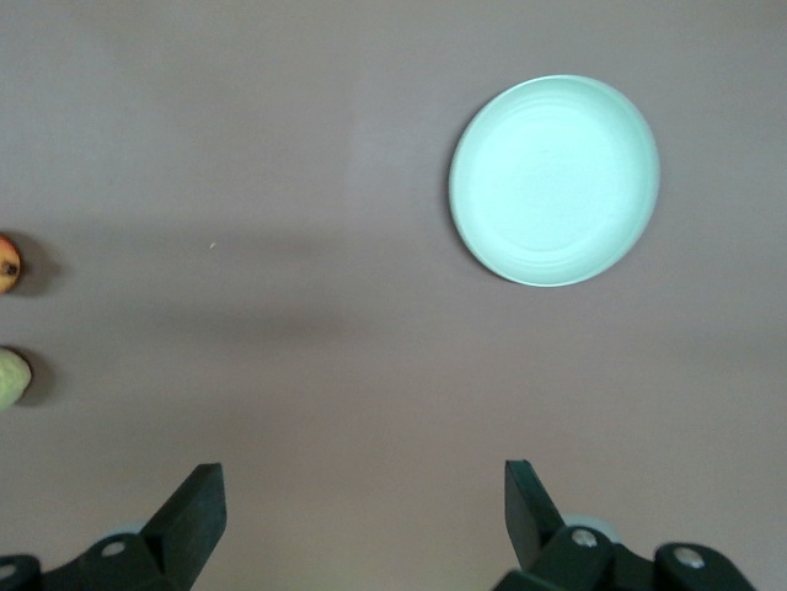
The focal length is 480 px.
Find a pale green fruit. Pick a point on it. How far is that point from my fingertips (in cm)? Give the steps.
Where the fingertips would meet: at (365, 470), depth ≈ 16.4 cm
Pale green fruit: at (15, 369), depth ≈ 54.5 cm
Forward = object depth - fingertip depth = 54.5 - 16.4 = 38.1 cm
Right of the fingertips ≈ -43.0 cm
Down from the fingertips ≈ 2.4 cm
Distance = √(forward² + right² + down²) = √(38.1² + (-43.0)² + 2.4²) = 57.5 cm
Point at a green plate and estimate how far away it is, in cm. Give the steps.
Pixel: (556, 163)
Opposite edges: (554, 76), (554, 285)
Apparent span = 285 - 76 = 209 px
True span ≈ 22.8 cm
Depth = focal length × true span / apparent span = 480 × 22.8 / 209 = 52.4 cm
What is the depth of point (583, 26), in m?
0.509
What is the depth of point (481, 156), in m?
0.529
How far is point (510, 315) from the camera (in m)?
0.577
